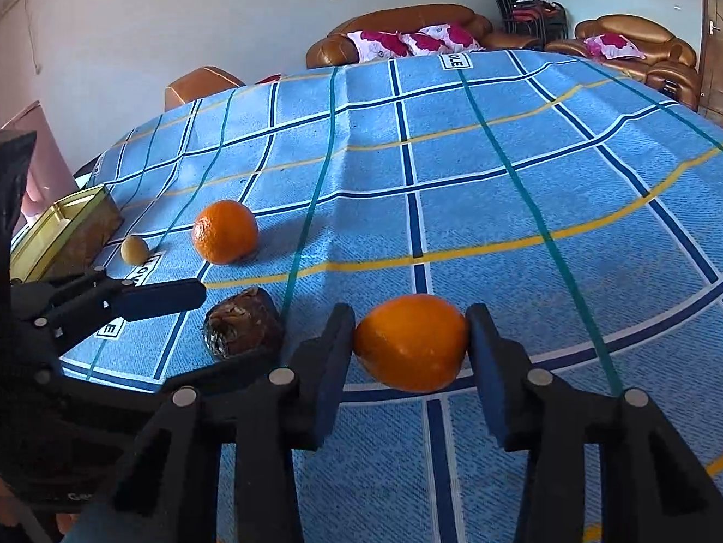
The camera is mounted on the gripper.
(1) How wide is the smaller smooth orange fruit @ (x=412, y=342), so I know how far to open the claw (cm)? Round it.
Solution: approximately 4 cm
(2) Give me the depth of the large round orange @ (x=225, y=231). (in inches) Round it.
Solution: approximately 7 in
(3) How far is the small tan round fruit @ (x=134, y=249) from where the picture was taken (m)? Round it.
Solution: approximately 0.22 m
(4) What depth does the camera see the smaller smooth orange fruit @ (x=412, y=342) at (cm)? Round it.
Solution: approximately 10 cm
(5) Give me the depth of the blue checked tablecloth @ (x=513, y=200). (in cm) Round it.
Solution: approximately 22 cm
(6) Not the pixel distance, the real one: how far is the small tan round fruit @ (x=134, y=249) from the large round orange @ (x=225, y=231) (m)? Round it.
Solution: approximately 0.13 m
